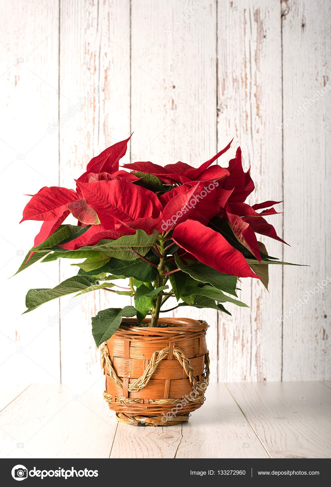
Could a parallel gripper set to 28 inches close around the poinsettia plant? Write 1 for yes and 0 for no.
1
Is the woven basket small enough across to fit a 10 inches opening? Write 1 for yes and 0 for no.
1
how wide would u say the plant stem @ (159, 284) is
Use inches.
0.3 inches.
